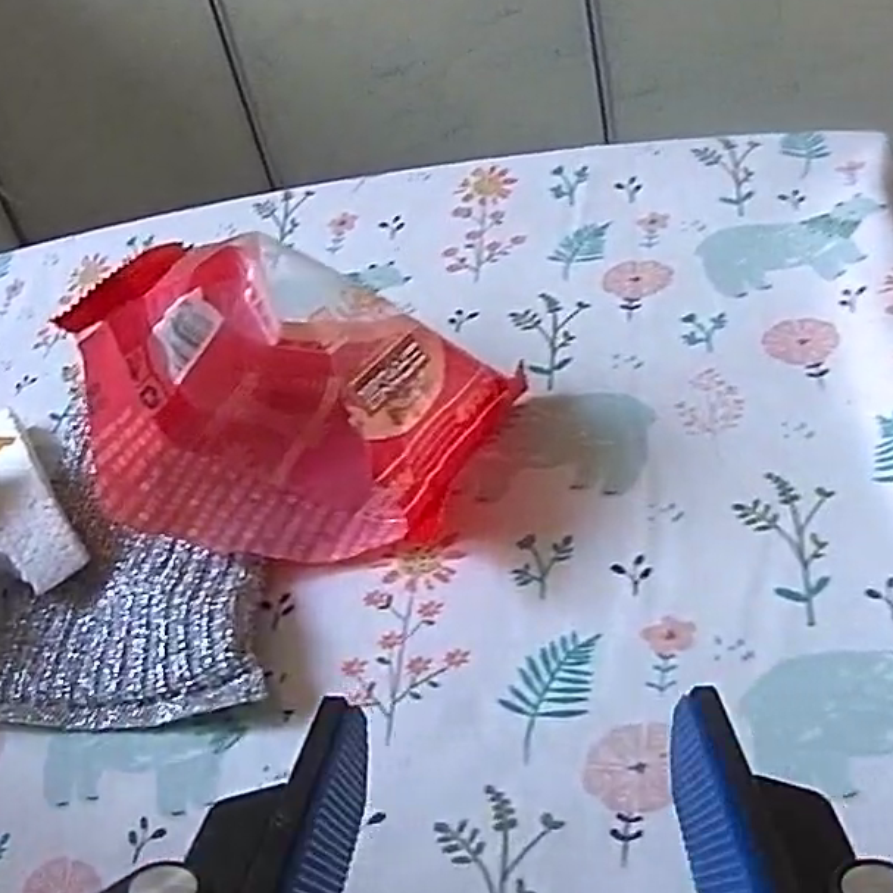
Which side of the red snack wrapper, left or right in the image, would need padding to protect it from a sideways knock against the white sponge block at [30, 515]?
Left
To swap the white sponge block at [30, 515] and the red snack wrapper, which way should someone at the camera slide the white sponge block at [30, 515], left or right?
Right
